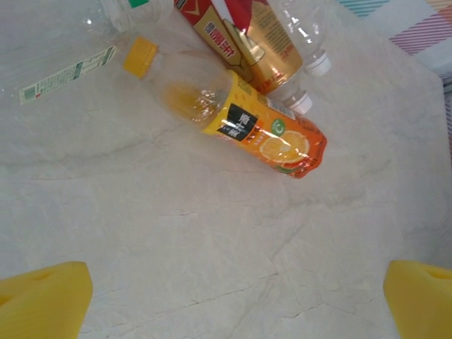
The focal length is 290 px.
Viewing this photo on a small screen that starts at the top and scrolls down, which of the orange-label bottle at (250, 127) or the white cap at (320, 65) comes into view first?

the white cap

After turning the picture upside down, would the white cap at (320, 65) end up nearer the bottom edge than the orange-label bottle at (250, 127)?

yes

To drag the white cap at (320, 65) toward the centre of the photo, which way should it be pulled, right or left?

left

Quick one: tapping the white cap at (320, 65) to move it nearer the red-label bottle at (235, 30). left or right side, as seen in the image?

right

